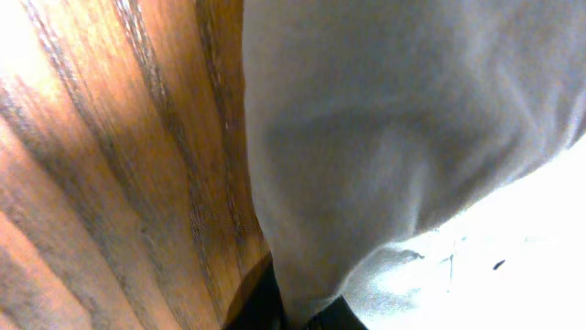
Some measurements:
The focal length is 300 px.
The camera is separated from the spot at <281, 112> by 7.1cm.
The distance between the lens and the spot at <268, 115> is 7.1cm.
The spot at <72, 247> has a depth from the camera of 6.8cm.
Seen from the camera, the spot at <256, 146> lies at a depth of 7.5cm.
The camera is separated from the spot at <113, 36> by 5.0cm.
